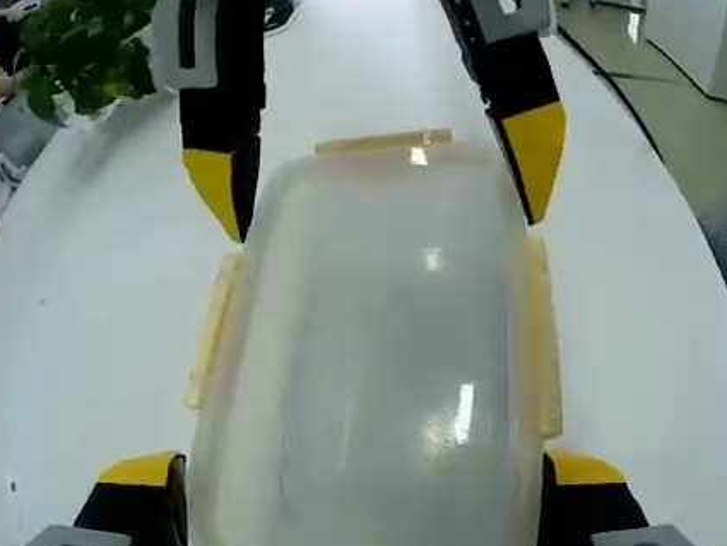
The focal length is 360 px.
Q1. Depth of the white desk located at (x=79, y=319) from the viewer?
A1. The white desk located at (x=79, y=319) sits 269 mm from the camera.

Q2. how far away is the surface at (x=604, y=62) from the camera in this shot
A2. The range from the camera to the surface at (x=604, y=62) is 1491 mm.

Q3. is the surface at (x=117, y=170) nearer to camera compared to the surface at (x=644, y=312)
Return a boolean.
A3. False

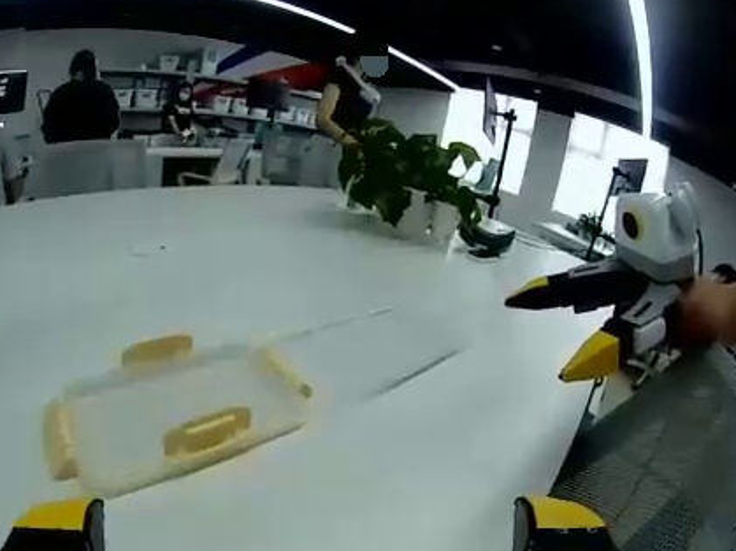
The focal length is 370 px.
Q4. Depth of the surface at (x=501, y=69) from the viewer?
A4. The surface at (x=501, y=69) sits 4883 mm from the camera.

Q5. how far away is the white table located at (x=353, y=483) from the camera in this shot
A5. The range from the camera to the white table located at (x=353, y=483) is 214 mm.

Q6. is the surface at (x=303, y=502) nearer to camera compared to the surface at (x=410, y=471)
Return a boolean.
A6. True

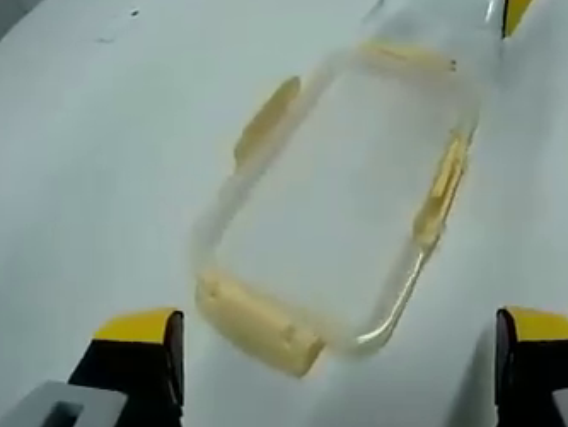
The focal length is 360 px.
Q7. Depth of the surface at (x=280, y=11) from the viewer?
A7. The surface at (x=280, y=11) sits 300 mm from the camera.

Q8. how far away is the white counter located at (x=75, y=157) from the camera in this shot
A8. The range from the camera to the white counter located at (x=75, y=157) is 274 mm.

Q9. is the surface at (x=94, y=209) nearer to camera compared to the surface at (x=492, y=390)
Return a boolean.
A9. False

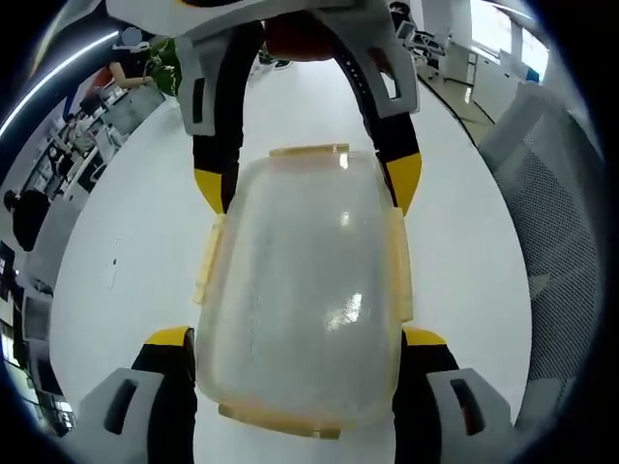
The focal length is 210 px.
Q10. Depth of the surface at (x=442, y=230) from the viewer?
A10. The surface at (x=442, y=230) sits 170 mm from the camera.

Q11. how far away is the surface at (x=469, y=311) from the camera in this shot
A11. The range from the camera to the surface at (x=469, y=311) is 128 mm.

Q12. is the surface at (x=472, y=271) nearer to camera compared to the surface at (x=368, y=123)
Return a boolean.
A12. False

